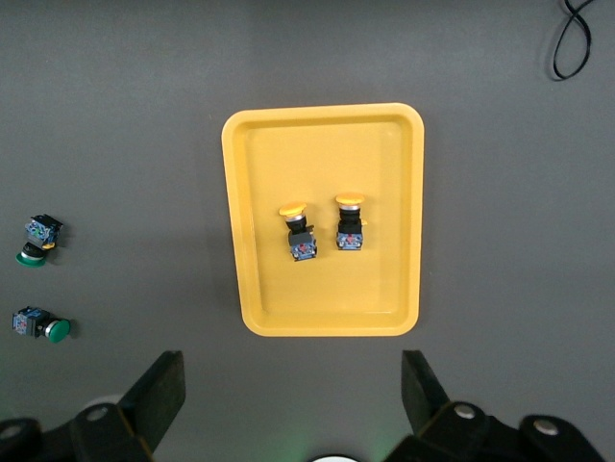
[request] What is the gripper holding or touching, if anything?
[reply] Nothing; it's empty.
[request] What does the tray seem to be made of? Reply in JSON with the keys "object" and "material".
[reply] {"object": "tray", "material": "plastic"}
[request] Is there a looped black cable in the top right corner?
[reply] Yes, there is.
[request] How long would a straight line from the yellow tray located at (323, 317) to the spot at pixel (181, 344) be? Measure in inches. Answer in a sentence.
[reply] My estimate is 9.9 inches.
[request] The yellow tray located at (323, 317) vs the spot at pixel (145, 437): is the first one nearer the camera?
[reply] no
